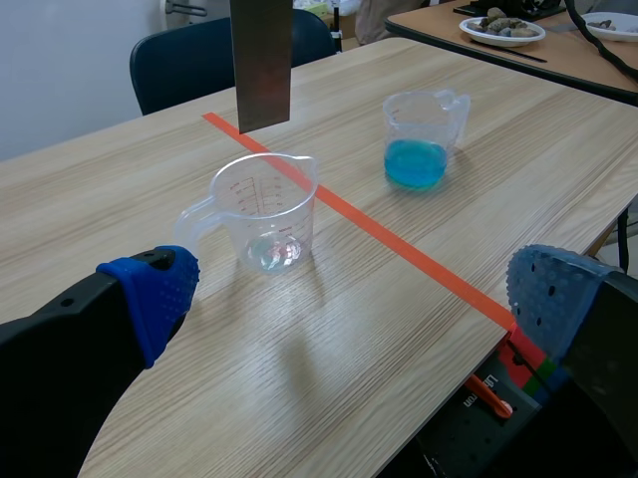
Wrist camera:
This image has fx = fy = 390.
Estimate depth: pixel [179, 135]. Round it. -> 23 inches
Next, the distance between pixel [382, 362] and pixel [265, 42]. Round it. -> 9 inches
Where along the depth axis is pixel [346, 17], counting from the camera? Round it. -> 87 inches
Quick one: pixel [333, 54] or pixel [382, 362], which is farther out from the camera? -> Pixel [333, 54]
